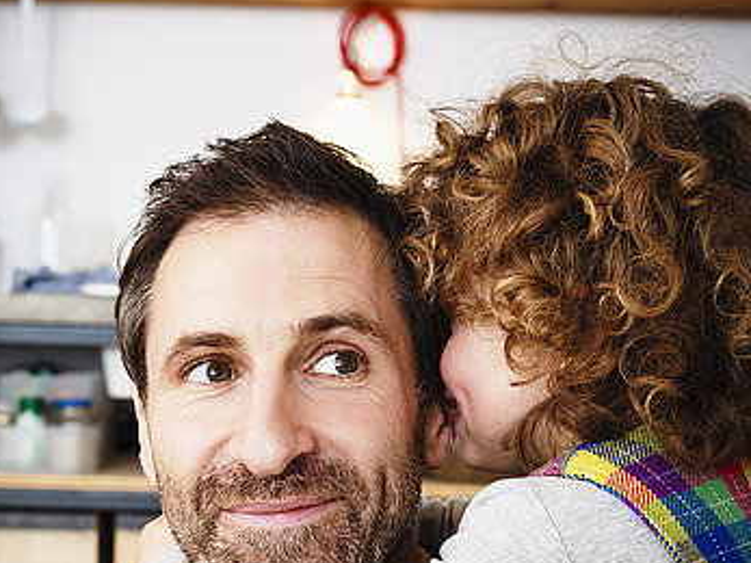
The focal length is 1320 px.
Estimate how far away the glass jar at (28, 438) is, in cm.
326.4
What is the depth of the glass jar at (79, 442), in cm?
325.6
